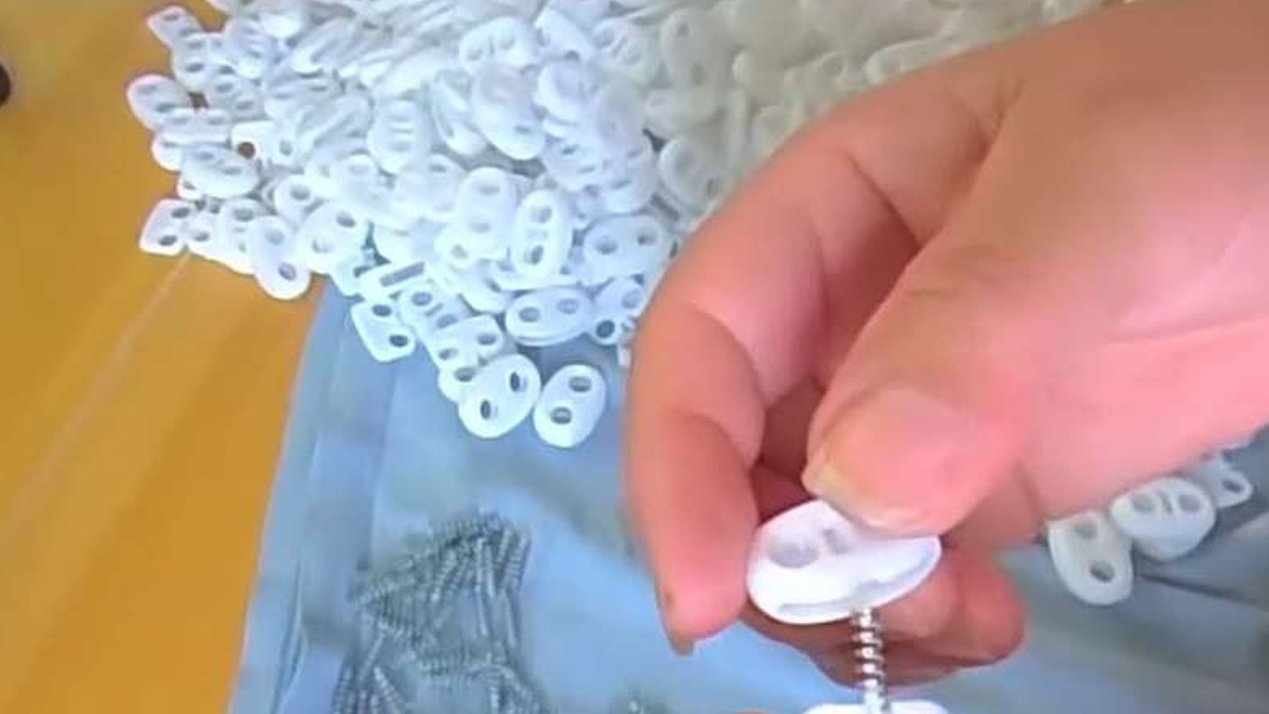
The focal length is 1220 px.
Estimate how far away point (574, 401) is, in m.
0.291
